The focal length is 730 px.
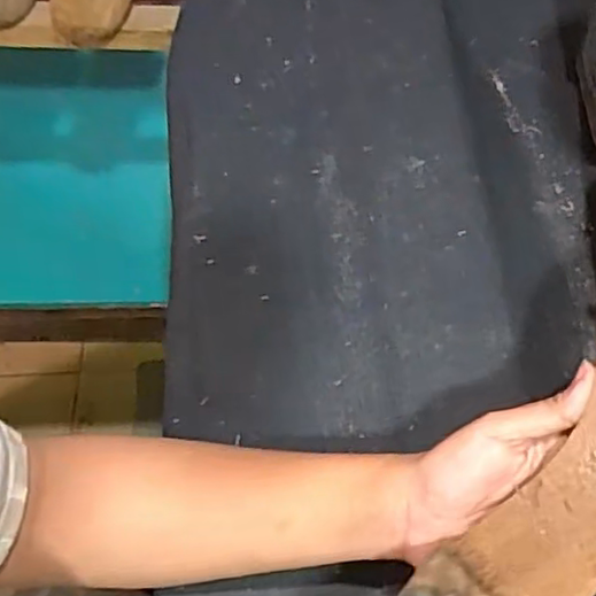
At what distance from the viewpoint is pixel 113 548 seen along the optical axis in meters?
0.383

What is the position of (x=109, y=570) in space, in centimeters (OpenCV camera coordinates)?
(-9.2, 13.7, 38.7)

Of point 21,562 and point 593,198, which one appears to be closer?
point 21,562

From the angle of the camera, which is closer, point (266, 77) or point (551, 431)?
point (551, 431)

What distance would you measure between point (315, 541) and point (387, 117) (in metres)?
0.322

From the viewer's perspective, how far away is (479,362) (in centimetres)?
45.1

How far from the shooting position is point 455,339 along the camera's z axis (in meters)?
0.461

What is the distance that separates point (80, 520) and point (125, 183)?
21.96 inches

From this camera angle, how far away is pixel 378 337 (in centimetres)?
46.7

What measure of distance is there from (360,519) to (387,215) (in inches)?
9.11

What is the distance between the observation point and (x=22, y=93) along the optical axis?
0.927 meters

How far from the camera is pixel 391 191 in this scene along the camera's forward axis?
0.516 metres

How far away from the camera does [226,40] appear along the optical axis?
1.958ft

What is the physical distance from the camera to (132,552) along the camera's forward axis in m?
0.383

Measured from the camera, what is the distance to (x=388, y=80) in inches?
22.14

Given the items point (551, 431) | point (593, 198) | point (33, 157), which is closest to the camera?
point (551, 431)

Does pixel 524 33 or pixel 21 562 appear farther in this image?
pixel 524 33

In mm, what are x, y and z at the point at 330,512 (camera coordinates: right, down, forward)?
(17, 103, 350)

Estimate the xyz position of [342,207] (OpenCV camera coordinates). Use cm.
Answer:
(3.5, -6.4, 51.9)

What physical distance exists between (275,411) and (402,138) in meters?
0.224

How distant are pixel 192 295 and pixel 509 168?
0.252 metres

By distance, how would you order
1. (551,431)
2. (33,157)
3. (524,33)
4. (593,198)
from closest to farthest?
(551,431), (593,198), (524,33), (33,157)

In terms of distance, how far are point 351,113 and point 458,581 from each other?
1.181 feet
